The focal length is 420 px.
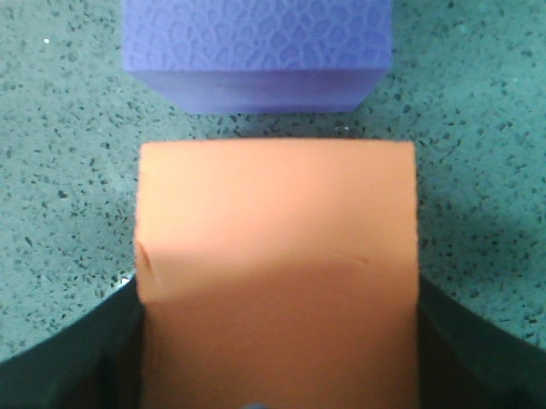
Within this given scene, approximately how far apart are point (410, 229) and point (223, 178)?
41 mm

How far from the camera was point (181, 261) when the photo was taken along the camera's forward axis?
88 millimetres

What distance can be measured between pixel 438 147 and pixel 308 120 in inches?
1.84

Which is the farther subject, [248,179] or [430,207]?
[430,207]

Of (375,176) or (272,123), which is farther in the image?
(272,123)

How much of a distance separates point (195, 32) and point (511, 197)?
4.70 inches

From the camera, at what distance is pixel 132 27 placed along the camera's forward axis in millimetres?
94

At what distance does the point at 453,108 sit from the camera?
0.484ft

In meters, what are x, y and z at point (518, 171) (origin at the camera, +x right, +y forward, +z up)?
(0.085, 0.146, 0.005)

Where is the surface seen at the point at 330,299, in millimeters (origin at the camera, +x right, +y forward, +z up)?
(12, 87, -24)

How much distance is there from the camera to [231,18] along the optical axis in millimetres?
93

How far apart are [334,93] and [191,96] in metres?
0.041

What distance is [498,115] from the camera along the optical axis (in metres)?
0.147

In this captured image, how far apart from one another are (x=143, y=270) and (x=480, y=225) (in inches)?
4.56

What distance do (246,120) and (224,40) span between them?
60 millimetres

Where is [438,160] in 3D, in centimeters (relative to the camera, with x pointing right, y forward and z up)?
(5.8, 14.8, 0.9)

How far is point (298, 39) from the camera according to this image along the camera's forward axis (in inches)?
3.61

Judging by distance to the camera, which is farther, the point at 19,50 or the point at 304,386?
the point at 19,50

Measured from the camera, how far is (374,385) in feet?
0.284

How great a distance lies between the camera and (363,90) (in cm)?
11.4

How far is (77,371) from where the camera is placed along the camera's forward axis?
0.064 m
